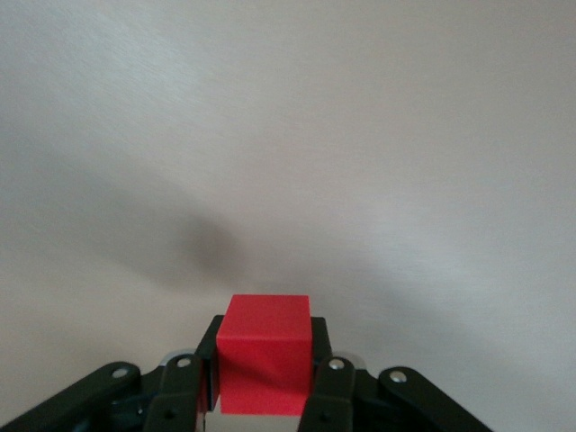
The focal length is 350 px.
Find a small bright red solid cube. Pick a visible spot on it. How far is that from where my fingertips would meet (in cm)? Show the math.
Where the fingertips would meet: at (268, 351), depth ≈ 16.4 cm
Small bright red solid cube: at (263, 355), depth ≈ 12.8 cm
Ahead = object depth − fingertip depth = 12.8 − 16.4 = -3.6 cm
Right of the fingertips ≈ 0.0 cm
Down from the fingertips ≈ -1.2 cm
Distance = √(ahead² + right² + down²) = √((-3.6)² + 0.0² + (-1.2)²) = 3.8 cm
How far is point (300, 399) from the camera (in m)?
0.132
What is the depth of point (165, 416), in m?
0.085
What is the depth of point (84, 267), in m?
0.186
